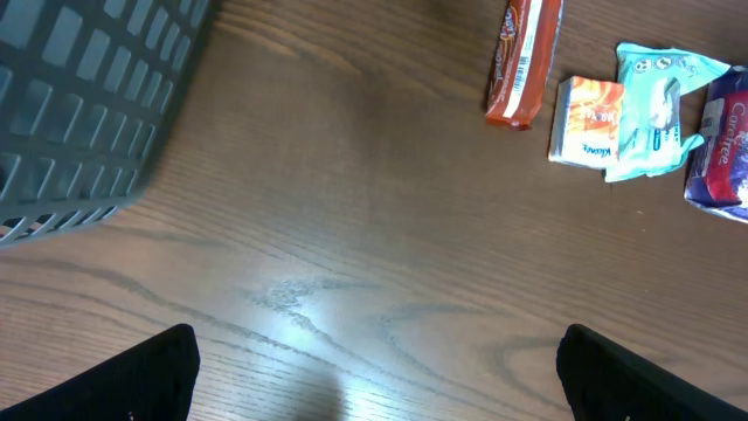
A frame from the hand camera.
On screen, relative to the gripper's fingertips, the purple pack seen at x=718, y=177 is higher.
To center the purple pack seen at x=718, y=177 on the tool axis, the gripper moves 29.5cm right and 4.4cm down.
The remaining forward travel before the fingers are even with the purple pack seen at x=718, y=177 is 23.5cm.
